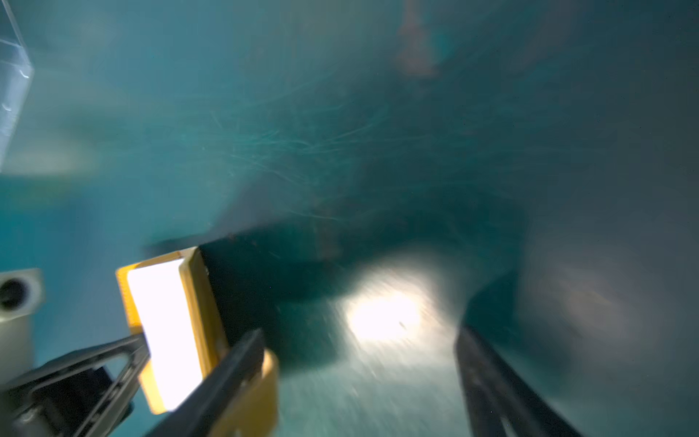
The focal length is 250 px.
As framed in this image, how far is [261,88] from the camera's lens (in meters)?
0.129

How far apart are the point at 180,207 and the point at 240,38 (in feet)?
0.374

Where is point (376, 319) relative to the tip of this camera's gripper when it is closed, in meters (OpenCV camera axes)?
(0.013, 0.005, 0.027)

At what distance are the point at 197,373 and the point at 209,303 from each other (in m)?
0.044

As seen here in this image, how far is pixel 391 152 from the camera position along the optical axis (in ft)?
0.346

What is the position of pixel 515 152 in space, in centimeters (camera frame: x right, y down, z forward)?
(5.8, -1.6, 8.7)

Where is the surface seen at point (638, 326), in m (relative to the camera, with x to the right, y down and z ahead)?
(0.095, 0.040, 0.081)

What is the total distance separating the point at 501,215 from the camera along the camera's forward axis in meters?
0.092

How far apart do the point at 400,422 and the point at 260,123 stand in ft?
0.536

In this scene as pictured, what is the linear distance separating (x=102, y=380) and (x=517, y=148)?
29.6 centimetres

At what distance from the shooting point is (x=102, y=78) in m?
0.190

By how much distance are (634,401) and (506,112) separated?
0.104 metres

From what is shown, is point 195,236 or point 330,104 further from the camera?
point 195,236

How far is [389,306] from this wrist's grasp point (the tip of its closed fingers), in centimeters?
3.0

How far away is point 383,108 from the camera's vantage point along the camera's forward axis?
4.10 inches

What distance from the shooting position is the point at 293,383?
0.501 feet

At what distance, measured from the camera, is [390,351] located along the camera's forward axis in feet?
0.396

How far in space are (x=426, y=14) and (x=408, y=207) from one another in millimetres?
70

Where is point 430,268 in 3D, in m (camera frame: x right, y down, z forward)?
(0.034, 0.028, 0.106)

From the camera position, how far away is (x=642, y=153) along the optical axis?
0.243 feet

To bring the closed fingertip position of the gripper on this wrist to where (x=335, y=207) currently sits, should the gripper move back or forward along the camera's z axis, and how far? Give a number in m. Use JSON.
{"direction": "forward", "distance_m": 0.027}

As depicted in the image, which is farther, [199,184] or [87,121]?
[87,121]

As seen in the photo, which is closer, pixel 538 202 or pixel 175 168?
pixel 538 202

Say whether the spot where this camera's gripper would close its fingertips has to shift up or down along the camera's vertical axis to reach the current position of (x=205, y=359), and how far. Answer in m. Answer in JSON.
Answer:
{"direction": "down", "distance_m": 0.041}

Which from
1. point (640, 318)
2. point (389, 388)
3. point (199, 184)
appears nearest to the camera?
point (640, 318)

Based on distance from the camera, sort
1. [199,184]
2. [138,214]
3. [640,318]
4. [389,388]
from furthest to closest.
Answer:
[138,214]
[199,184]
[389,388]
[640,318]

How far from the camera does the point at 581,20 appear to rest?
0.075m
